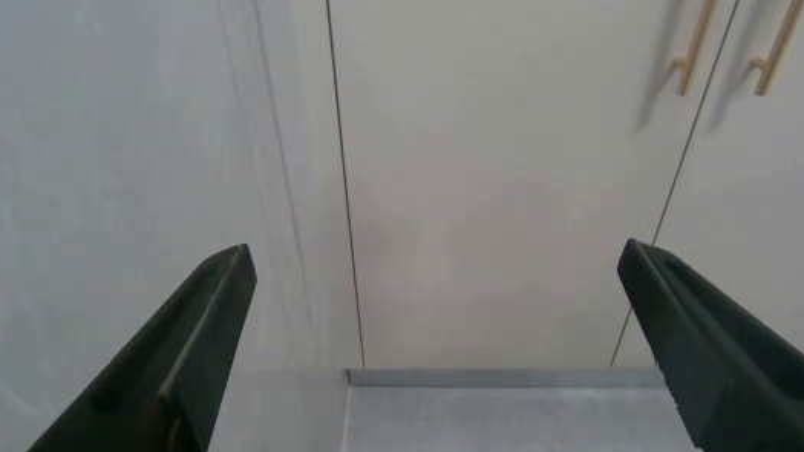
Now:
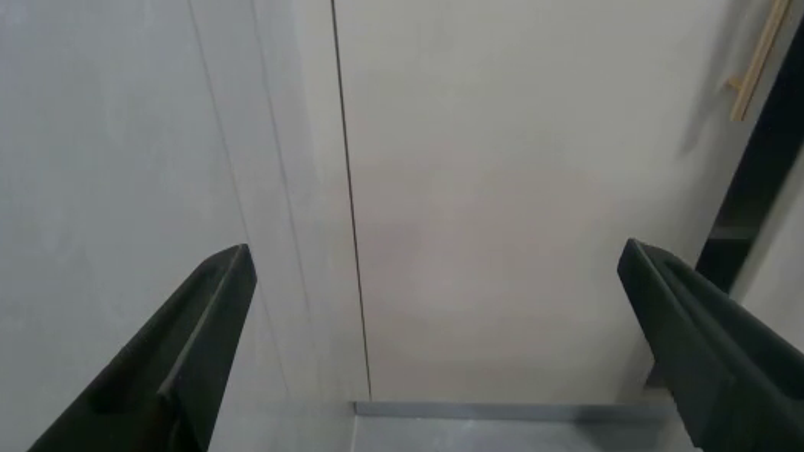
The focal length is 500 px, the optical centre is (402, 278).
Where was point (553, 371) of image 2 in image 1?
[532, 336]
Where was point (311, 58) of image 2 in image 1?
[304, 46]
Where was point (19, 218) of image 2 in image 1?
[102, 137]
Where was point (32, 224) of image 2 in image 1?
[110, 143]
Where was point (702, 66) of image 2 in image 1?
[649, 48]
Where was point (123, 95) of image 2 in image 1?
[164, 58]
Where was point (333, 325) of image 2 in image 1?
[327, 293]
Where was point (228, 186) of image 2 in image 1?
[239, 144]
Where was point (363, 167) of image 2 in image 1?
[352, 144]
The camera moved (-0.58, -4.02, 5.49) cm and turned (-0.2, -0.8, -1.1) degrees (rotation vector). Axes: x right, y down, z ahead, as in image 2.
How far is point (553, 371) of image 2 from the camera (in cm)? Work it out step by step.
Match in image 1: (532, 336)
Lens distortion: small
Corrected for the turn = (532, 336) rotated by (0.2, 0.8, 1.1) degrees = (538, 337)
Parallax in y = 337 - 371 = -34 px
Pixels from centre = 337 - 278 = 59 px
Depth = (focal length · move down - pixels from centre · move ahead) / parallax = (500 · (-4.02) - 59 · 5.49) / (-34) = (-2010 - 323.91) / (-34) = -2333.91 / (-34) = 68.6 cm
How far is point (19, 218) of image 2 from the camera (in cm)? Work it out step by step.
Match in image 1: (102, 137)
Lens distortion: small
Corrected for the turn = (102, 137) rotated by (0.2, 0.8, 1.1) degrees = (114, 131)
Parallax in x = 114 - 19 = 95 px
Pixels from centre = 114 - 402 = -288 px
Depth = (focal length · move right - pixels from centre · move ahead) / parallax = (500 · (-0.58) - (-288) · 5.49) / 95 = (-290 - (-1581.12)) / 95 = 1291.12 / 95 = 13.6 cm
